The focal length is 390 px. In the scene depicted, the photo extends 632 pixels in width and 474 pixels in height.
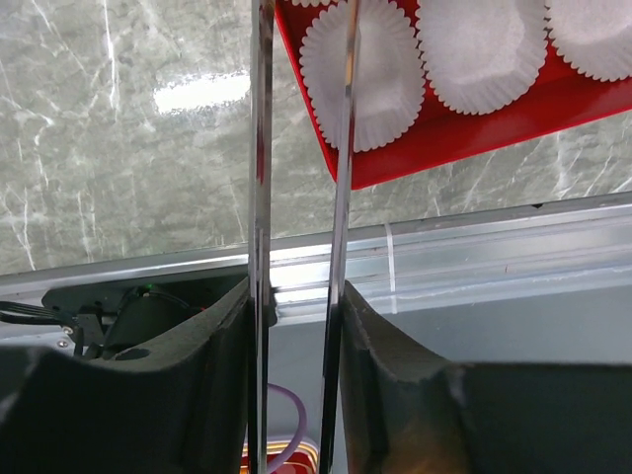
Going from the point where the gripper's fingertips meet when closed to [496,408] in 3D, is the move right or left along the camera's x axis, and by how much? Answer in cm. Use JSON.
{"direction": "right", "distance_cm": 2.1}

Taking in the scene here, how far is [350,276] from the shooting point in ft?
1.09

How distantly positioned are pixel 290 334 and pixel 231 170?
7.07 inches

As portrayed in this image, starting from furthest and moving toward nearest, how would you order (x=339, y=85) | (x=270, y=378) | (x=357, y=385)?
(x=270, y=378) > (x=339, y=85) > (x=357, y=385)

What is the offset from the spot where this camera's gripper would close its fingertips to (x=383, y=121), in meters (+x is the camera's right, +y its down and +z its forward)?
(0.048, -0.089, 0.084)

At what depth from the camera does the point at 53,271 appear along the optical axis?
12.96 inches

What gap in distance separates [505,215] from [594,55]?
0.394 ft

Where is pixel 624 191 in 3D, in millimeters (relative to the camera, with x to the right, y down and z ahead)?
(232, -36, 286)

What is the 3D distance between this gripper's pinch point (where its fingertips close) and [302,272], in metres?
0.18

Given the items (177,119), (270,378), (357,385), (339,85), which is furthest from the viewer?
(270,378)

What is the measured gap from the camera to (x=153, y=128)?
0.25 metres

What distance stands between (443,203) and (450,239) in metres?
0.04

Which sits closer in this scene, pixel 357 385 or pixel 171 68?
pixel 357 385

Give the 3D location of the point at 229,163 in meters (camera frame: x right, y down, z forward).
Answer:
(-0.059, -0.053, 0.270)

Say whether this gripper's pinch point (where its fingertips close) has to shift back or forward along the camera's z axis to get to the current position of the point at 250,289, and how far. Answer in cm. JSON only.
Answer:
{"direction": "back", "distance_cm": 2.2}

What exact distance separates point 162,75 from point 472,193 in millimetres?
226

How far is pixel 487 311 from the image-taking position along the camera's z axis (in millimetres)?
361

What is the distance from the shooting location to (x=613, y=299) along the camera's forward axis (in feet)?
1.16

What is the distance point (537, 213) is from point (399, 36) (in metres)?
0.18

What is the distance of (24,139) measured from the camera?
0.26 metres

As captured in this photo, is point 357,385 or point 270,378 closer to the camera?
point 357,385

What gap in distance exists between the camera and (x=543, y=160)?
27.1cm

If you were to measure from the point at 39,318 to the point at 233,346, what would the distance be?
0.33 meters

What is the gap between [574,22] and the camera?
0.21 metres

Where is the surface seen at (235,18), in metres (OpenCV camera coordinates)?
(-0.045, -0.125, 0.216)

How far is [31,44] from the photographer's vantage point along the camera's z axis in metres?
0.22

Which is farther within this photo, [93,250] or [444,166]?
[93,250]
